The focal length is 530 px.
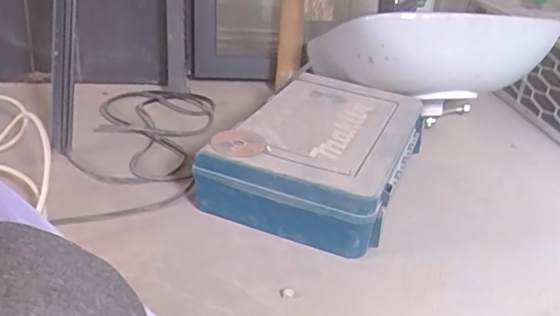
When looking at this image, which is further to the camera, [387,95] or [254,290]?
[387,95]

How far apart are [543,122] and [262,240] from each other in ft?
2.794

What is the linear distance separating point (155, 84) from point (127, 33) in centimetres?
12.7

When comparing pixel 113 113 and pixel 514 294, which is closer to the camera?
pixel 514 294

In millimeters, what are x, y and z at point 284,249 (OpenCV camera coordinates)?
(7, 143, 825)

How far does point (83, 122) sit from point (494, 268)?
83.1 centimetres

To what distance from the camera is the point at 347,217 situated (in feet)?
2.540

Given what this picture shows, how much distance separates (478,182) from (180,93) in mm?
679

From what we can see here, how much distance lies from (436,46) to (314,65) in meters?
0.281

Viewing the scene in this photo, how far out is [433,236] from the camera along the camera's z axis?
0.868m

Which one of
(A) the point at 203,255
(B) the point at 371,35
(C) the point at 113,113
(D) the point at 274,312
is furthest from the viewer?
(C) the point at 113,113

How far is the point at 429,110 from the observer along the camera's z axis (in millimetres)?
1180

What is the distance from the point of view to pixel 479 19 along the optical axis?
1005mm

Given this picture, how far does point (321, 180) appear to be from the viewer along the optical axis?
78.9cm

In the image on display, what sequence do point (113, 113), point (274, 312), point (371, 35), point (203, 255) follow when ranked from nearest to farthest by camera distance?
point (274, 312) → point (203, 255) → point (371, 35) → point (113, 113)

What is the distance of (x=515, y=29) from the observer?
101.7 cm

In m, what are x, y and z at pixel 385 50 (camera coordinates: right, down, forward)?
(0.204, -0.208, 1.018)

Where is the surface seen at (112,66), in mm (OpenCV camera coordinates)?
(-387, -211, 1260)

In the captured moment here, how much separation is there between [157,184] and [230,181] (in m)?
0.179

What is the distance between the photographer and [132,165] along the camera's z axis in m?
0.961

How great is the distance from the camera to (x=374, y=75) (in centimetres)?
107.7

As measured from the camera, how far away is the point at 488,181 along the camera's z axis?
3.468 ft
